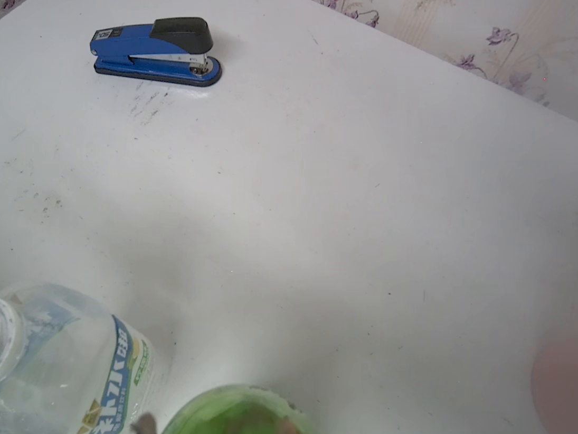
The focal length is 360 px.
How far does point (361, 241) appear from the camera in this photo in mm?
347

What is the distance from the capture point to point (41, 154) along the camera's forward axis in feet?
1.16

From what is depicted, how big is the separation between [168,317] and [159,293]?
0.076ft

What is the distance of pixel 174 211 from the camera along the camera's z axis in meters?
0.34

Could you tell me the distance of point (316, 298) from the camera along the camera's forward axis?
31.7 centimetres

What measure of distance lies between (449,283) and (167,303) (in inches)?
9.64

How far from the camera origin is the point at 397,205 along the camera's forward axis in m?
0.37

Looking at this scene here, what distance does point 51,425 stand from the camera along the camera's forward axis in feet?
0.42

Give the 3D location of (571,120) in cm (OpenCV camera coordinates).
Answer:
(28.0, -9.0, 44.0)

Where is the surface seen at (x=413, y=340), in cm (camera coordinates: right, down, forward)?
(9.6, 9.4, 31.2)

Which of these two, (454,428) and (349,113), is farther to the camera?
(349,113)

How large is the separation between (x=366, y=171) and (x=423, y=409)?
20.4 centimetres

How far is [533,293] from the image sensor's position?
34.4 centimetres

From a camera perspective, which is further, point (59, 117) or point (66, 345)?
point (59, 117)

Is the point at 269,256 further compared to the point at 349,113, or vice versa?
the point at 349,113

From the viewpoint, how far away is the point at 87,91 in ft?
1.30

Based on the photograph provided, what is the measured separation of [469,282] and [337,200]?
0.13 m
